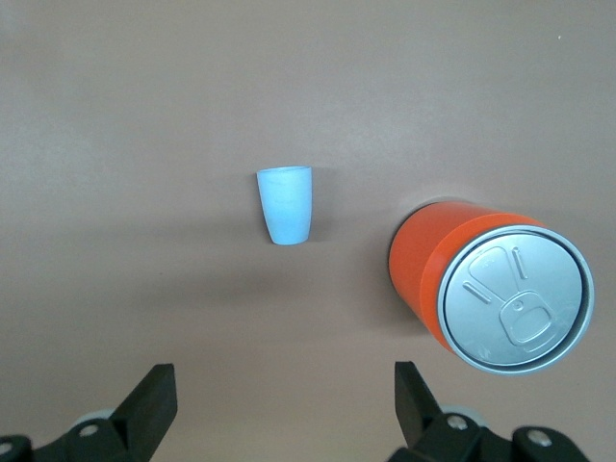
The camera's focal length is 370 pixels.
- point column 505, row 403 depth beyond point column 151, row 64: 0.083 metres
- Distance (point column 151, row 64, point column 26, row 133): 0.220 metres
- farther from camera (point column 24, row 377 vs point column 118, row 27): Point column 24, row 377
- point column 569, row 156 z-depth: 0.560 metres
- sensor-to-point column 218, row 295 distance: 0.597 metres
